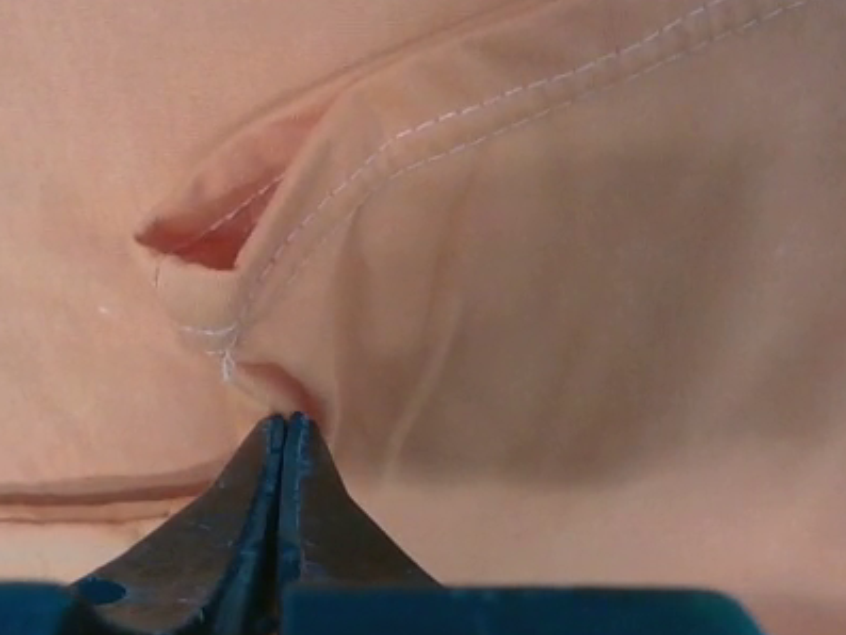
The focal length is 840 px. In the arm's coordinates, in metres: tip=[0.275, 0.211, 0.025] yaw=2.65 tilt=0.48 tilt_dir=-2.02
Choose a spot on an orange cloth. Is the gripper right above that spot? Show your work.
Orange cloth: pixel (606, 263)
Where the gripper would land: (291, 415)
Error right in the picture ≈ 0.057 m
Error up in the picture ≈ 0.029 m
Picture right, in the arm's axes = (cos(yaw), sin(yaw)) = (cos(2.65), sin(2.65)) = (-0.882, 0.472)
Picture up, in the arm's axes = (-sin(yaw), cos(yaw)) = (-0.472, -0.882)
Move = error right · picture right + error up · picture up = 0.057 · (-0.882, 0.472) + 0.029 · (-0.472, -0.882) = (-0.064, 0.001) m
Target = tip + move = (0.275, 0.211) + (-0.064, 0.001) = (0.211, 0.212) m
Length of the move = √((-0.064)² + 0.001²) = 0.064 m
Lined up (within 0.02 m)? 0.064 ≥ 0.02, so no
